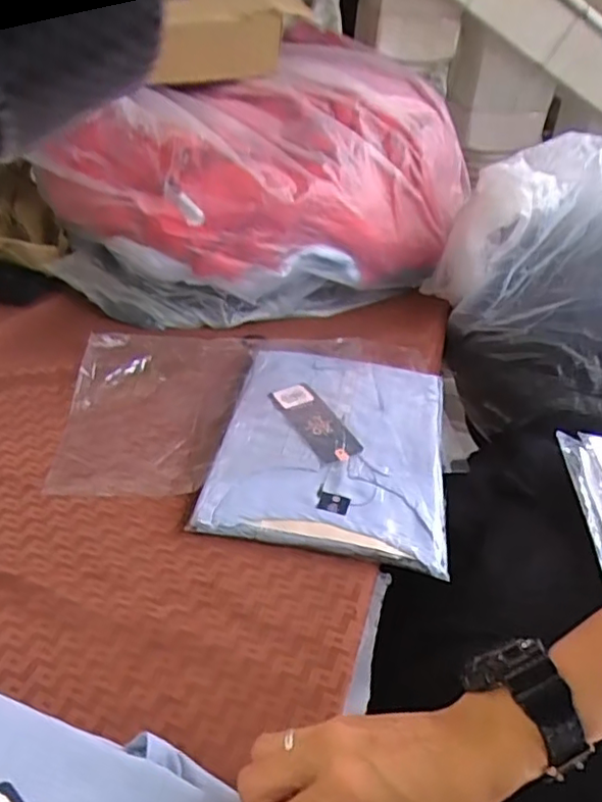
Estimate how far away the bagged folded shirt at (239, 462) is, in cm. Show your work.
Endpoints: (70, 403), (442, 472)
Actual size ≈ 38.6 cm
Apparent size = √((442 − 70)² + (472 − 403)²) = 378 px
Focal length ≈ 630 px
Depth = focal length × actual size ÷ apparent size = 630 × 38.6 ÷ 378 = 64.3 cm
